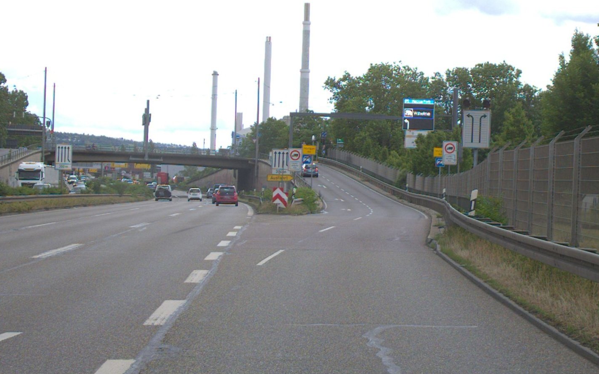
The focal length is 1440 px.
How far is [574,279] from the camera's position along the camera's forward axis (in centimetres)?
1790

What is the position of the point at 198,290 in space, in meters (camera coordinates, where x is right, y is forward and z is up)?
(-1.36, 19.41, -1.39)

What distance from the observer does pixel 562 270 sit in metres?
18.5

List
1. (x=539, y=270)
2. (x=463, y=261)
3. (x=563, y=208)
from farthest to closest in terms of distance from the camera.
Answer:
(x=463, y=261), (x=563, y=208), (x=539, y=270)

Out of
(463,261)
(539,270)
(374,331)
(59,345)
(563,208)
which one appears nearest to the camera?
(59,345)

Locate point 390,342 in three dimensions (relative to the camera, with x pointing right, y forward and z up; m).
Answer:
(0.84, 13.41, -1.44)

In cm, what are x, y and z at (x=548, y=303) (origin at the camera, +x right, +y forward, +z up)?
(283, 1639, -132)

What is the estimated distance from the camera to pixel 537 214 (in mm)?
28057

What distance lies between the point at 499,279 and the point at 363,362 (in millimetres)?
9080

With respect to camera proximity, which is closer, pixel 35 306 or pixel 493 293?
pixel 35 306

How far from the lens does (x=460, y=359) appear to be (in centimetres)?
1211

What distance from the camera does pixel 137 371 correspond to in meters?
11.1

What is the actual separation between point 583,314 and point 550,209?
1142cm

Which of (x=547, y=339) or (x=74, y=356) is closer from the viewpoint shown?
(x=74, y=356)

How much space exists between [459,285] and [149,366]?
10420 millimetres

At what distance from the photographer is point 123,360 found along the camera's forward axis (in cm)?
1167

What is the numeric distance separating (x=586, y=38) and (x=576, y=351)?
30.9 meters

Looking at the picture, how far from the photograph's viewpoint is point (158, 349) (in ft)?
41.3

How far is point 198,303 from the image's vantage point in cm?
1730

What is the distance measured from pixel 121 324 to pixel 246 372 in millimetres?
3949

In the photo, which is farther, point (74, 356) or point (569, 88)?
point (569, 88)

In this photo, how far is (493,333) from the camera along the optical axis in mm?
14289

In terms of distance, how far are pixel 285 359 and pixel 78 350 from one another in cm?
189
